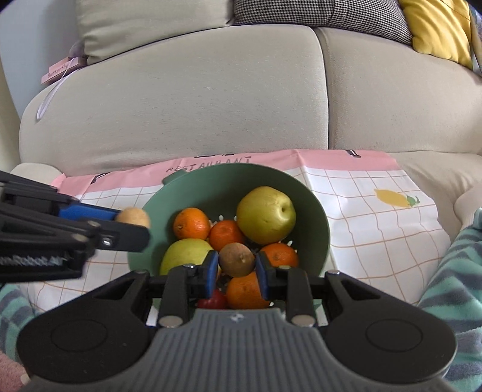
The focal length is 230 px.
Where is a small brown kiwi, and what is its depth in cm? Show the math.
Position in the image: (236, 259)
Endpoints: (236, 242), (236, 277)
Size in pixels = 277 - 242 = 35 px
Real size ~ 2.3 cm
Depth = focal length * real size / size in pixels = 230 * 2.3 / 35 = 15.1 cm
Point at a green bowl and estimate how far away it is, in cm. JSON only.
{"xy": [216, 188], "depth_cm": 29.1}
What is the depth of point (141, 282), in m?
0.08
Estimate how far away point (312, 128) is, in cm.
45.5
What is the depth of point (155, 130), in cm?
46.4
